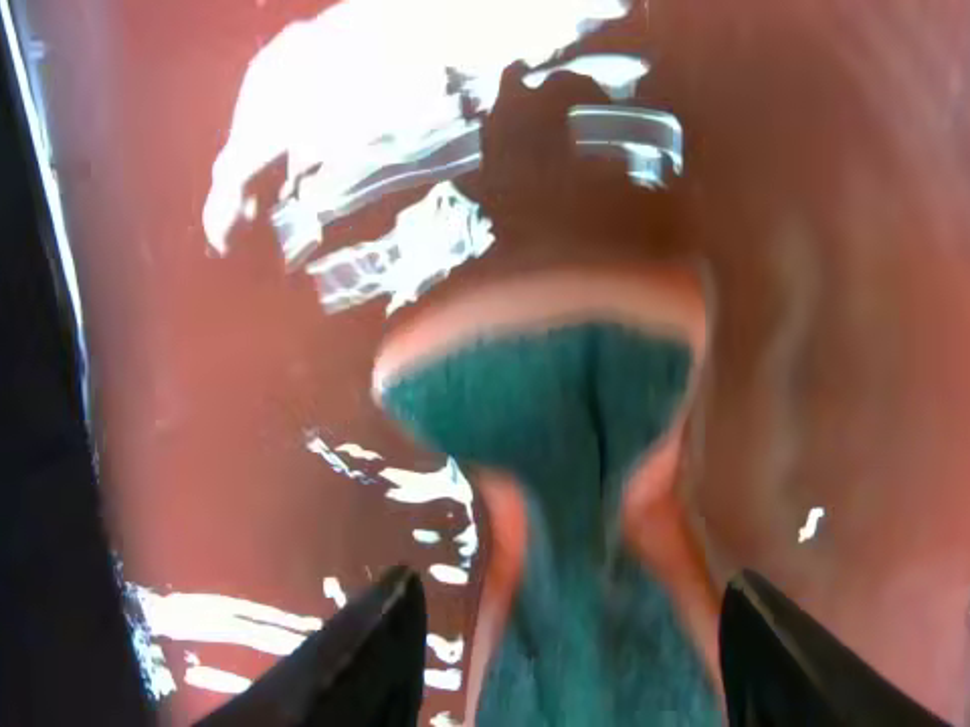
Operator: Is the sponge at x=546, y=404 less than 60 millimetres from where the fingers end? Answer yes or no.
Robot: Yes.
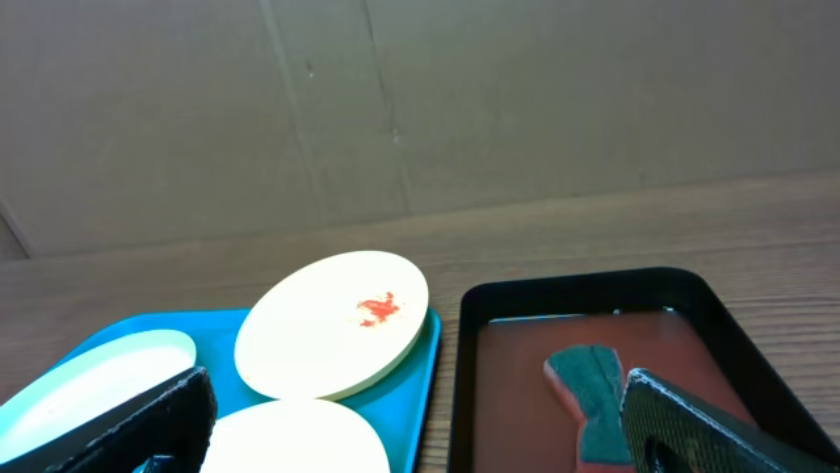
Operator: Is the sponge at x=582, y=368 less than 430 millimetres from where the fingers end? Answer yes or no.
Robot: Yes.
